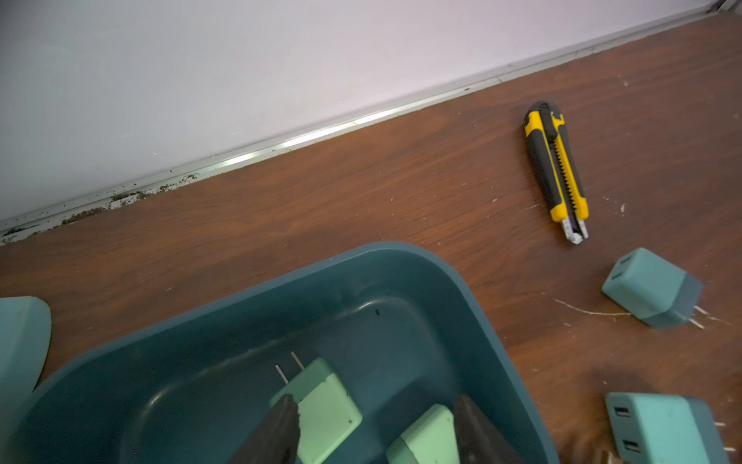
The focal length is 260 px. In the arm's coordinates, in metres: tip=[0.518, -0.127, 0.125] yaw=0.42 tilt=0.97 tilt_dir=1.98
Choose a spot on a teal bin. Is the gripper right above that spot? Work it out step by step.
Teal bin: at (401, 273)
Where the gripper would land: (368, 403)
Gap right in the image ≈ 0.022 m
Gap up in the image ≈ 0.073 m
Image right, in the arm's axes = (cos(yaw), sin(yaw)) = (cos(0.42), sin(0.42)) = (0.913, 0.408)
Image up, in the arm's axes = (-sin(yaw), cos(yaw)) = (-0.408, 0.913)
Move = gap right × image right + gap up × image up = 0.022 × (0.913, 0.408) + 0.073 × (-0.408, 0.913) = (-0.010, 0.076) m
Target = tip + move = (0.518, -0.127) + (-0.010, 0.076) = (0.508, -0.051) m
Length of the move = √((-0.010)² + 0.076²) = 0.077 m
Lined up (within 0.02 m)? 0.077 ≥ 0.02, so no
